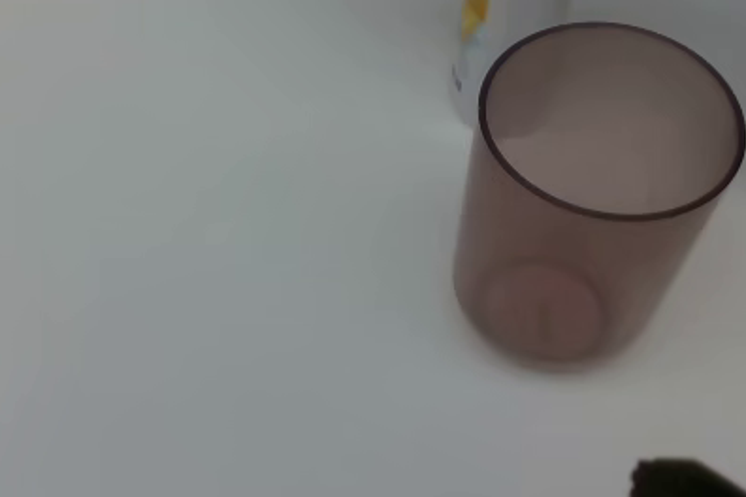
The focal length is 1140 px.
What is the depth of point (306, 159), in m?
0.437
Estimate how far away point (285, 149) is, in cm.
44.0
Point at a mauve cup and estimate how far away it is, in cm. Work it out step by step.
Pixel: (607, 149)
Edges: (486, 335), (662, 39)
Size in the image = √((662 - 486)² + (335 - 39)²) = 344 px
Physical size ≈ 10.7 cm
Depth = focal length × physical size / size in the image = 1140 × 10.7 / 344 = 35.5 cm
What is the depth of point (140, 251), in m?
0.416
